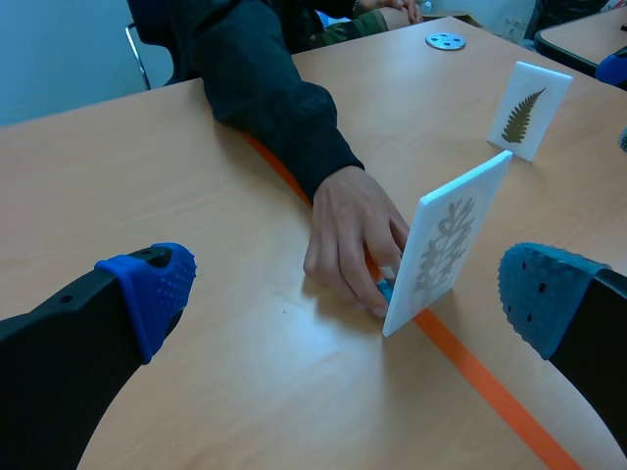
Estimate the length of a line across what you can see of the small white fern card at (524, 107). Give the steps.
Physical size ≈ 6.1 cm
Edges: (503, 98), (551, 119)
Size in pixels = sqrt((551 - 503)^2 + (119 - 98)^2) = 52 px
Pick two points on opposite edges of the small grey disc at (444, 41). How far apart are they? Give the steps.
Physical size ≈ 7.1 cm
Edges: (425, 41), (464, 41)
Size in pixels = 464 - 425 = 39 px
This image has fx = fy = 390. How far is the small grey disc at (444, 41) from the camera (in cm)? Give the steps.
Depth = focal length * physical size / size in pixels = 390 * 7.1 / 39 = 71.0 cm
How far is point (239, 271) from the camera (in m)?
0.357
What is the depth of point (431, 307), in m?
0.336
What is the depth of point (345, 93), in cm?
56.7
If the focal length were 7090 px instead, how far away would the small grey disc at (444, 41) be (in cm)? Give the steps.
Depth = focal length * physical size / size in pixels = 7090 * 7.1 / 39 = 1290.7 cm
